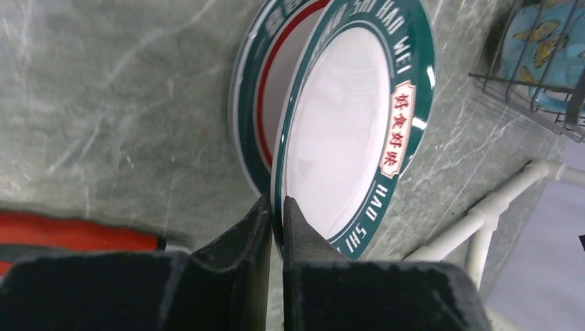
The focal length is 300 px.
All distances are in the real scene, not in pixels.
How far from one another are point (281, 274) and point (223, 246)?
0.151ft

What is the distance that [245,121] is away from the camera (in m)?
0.192

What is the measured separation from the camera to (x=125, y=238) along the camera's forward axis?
18.3 centimetres

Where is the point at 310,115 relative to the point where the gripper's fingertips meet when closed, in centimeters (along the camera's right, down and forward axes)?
(1.9, -5.4, 5.9)

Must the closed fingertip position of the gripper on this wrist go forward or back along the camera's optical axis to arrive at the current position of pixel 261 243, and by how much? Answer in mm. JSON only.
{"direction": "back", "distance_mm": 61}

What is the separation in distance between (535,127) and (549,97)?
0.227 meters

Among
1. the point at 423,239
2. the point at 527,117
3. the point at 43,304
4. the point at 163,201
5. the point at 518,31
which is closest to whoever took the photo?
the point at 43,304

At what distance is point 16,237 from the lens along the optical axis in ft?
0.491

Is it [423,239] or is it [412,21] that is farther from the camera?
[423,239]

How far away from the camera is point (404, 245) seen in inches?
15.91

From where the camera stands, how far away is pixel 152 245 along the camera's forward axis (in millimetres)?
192

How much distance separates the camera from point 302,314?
3.0cm

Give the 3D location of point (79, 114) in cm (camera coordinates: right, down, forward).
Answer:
(-11.5, -2.8, 15.9)

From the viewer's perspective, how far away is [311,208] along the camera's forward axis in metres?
0.217

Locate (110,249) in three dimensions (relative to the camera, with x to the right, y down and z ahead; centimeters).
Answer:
(-10.9, 4.9, 17.7)

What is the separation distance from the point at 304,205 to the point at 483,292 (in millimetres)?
705

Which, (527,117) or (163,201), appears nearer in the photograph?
(163,201)

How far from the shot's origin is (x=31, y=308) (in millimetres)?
31

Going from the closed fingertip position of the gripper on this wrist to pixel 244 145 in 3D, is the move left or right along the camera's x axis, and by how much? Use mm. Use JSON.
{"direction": "left", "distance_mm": 24}

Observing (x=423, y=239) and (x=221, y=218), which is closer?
(x=221, y=218)

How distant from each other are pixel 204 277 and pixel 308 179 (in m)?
0.179

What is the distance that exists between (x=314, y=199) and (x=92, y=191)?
14.3 cm

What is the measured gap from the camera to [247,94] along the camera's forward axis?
7.51 inches

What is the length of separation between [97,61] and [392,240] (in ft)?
1.172

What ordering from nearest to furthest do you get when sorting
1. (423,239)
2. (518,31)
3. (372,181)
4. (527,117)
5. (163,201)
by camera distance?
(163,201)
(372,181)
(518,31)
(423,239)
(527,117)

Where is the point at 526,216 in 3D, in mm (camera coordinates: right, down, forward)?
(546, 115, 686)

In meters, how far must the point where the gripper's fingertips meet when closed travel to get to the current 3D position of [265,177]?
0.055
